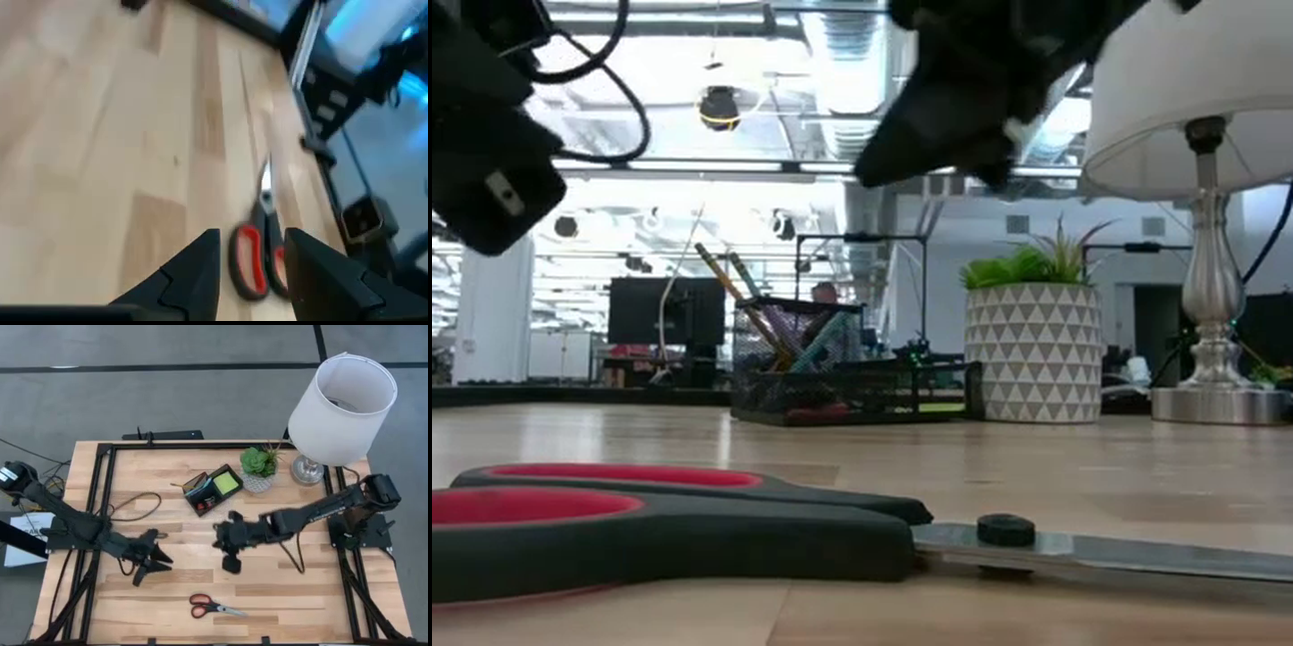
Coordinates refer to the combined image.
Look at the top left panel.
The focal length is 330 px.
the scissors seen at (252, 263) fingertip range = 17 centimetres
